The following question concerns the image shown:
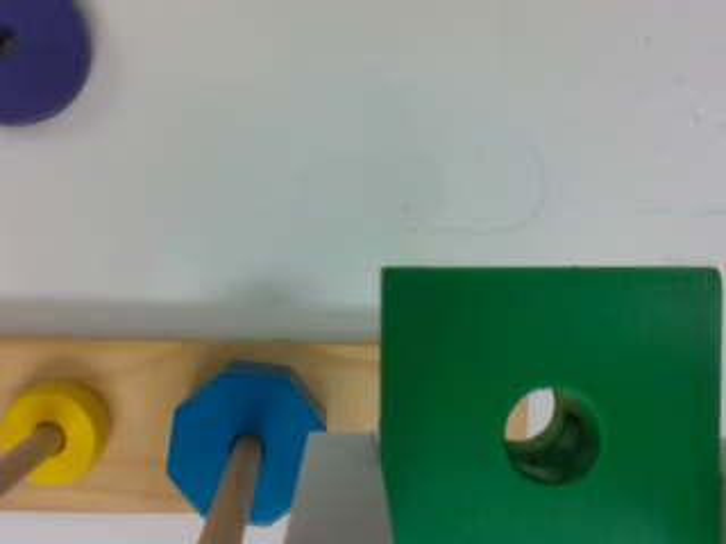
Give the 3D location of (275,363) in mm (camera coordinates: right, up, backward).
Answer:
(-44, -46, -346)

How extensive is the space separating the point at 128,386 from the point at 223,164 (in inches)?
4.74

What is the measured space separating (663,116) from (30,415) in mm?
345

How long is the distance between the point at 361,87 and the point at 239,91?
0.205ft

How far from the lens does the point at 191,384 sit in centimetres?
34.4

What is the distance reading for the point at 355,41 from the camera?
0.357 meters

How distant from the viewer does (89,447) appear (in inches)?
12.77

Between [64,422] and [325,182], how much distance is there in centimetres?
16.9

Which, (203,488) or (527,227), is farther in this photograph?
(527,227)

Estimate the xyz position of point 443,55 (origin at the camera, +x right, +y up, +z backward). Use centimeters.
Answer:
(4.1, 11.1, -36.0)

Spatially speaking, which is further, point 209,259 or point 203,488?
point 209,259

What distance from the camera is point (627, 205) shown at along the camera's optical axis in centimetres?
36.9

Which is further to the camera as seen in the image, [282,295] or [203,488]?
[282,295]

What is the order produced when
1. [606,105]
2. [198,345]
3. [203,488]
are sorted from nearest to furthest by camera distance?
[203,488]
[198,345]
[606,105]

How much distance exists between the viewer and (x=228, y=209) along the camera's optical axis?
35.9 centimetres

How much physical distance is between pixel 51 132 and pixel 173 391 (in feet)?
0.472

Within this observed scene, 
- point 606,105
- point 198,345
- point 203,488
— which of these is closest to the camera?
point 203,488

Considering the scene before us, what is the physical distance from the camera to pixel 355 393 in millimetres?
348

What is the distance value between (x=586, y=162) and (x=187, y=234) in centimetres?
21.1

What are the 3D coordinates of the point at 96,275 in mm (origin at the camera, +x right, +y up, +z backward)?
(-137, -2, -357)

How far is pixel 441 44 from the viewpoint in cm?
36.0

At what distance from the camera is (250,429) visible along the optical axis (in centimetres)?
31.6

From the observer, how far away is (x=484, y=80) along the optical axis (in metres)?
0.362
